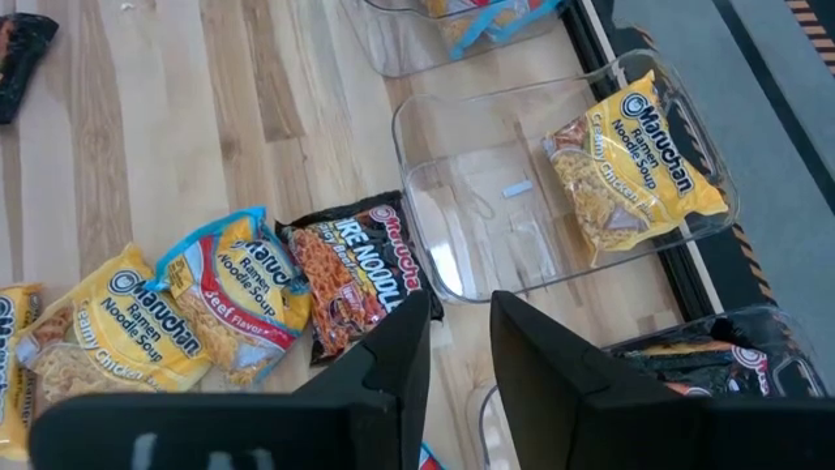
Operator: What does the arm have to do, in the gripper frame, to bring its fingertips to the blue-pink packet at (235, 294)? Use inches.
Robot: 6.3 inches left, 4.1 inches down, 8.0 inches forward
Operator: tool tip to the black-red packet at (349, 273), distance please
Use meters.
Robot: 0.255 meters
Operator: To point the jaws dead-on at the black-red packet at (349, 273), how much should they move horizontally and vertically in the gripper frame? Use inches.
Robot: 2.9 inches left, 3.8 inches down
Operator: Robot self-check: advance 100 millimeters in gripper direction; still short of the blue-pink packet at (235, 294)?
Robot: yes
